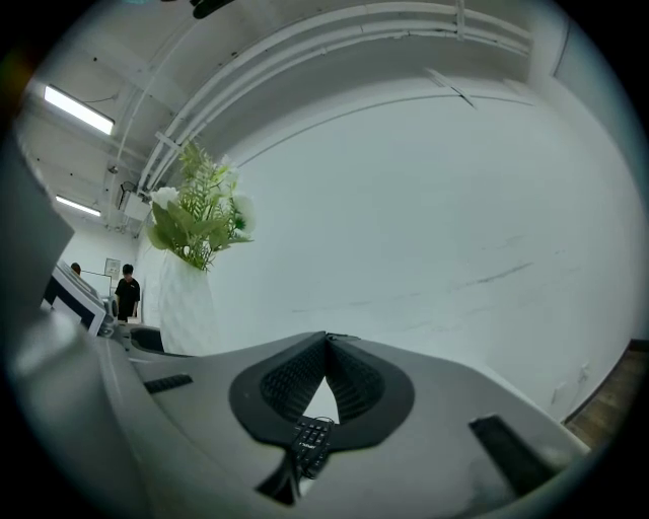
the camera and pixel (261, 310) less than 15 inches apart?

No.

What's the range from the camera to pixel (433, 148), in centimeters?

Around 57.4 centimeters.

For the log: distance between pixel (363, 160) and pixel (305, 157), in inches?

Close to 14.2 inches.

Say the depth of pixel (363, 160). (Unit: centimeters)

Somewhere near 69.2 centimeters.

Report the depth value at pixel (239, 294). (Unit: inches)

About 31.4 inches from the camera.

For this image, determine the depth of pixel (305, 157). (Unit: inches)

32.7 inches.

